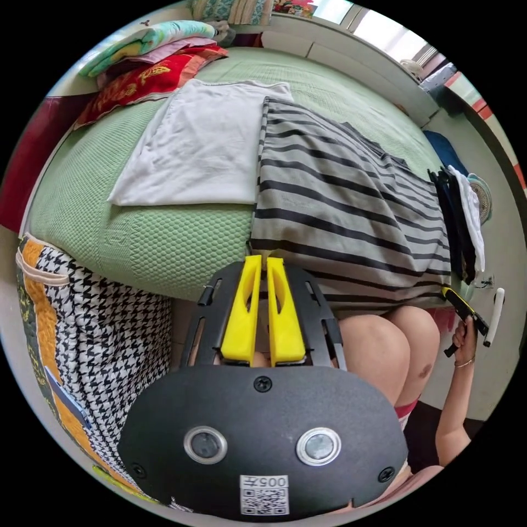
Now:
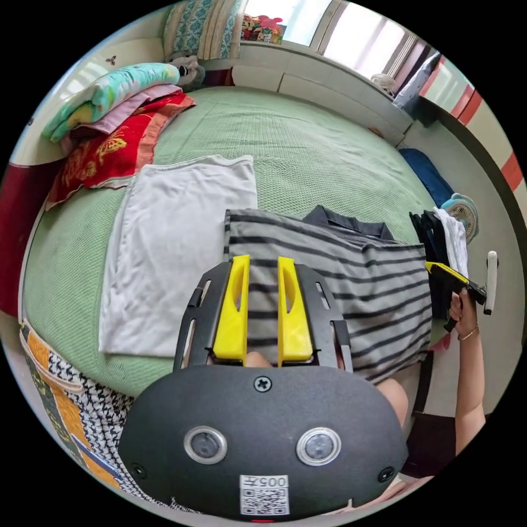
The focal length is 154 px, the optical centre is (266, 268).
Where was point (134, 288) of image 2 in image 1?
[169, 147]
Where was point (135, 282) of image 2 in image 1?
[171, 143]
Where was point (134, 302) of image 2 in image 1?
[166, 156]
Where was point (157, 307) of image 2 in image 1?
[191, 159]
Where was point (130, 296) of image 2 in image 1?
[163, 152]
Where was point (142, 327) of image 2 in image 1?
[167, 178]
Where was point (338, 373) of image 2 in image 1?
on the gripper
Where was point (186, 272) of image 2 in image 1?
[228, 133]
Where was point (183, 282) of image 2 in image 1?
[223, 139]
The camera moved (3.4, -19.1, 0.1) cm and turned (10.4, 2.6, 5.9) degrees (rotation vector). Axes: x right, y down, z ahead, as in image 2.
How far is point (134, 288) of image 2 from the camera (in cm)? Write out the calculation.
In image 1: (169, 147)
Lens distortion: too large to triangulate
Estimated depth ~ 20.9 cm
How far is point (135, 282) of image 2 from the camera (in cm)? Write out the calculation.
In image 1: (171, 143)
Lens distortion: too large to triangulate
Estimated depth ~ 21.1 cm
